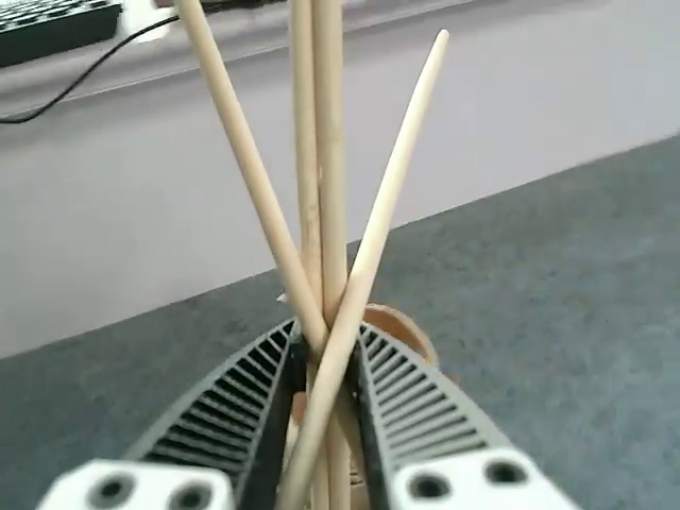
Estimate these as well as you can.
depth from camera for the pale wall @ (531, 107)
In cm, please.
About 60.0 centimeters.
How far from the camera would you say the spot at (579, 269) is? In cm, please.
About 52.9 centimeters.
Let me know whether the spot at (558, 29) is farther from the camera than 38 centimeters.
Yes.
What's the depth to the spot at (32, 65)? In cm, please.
About 35.6 centimeters.
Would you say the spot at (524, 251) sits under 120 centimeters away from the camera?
Yes.
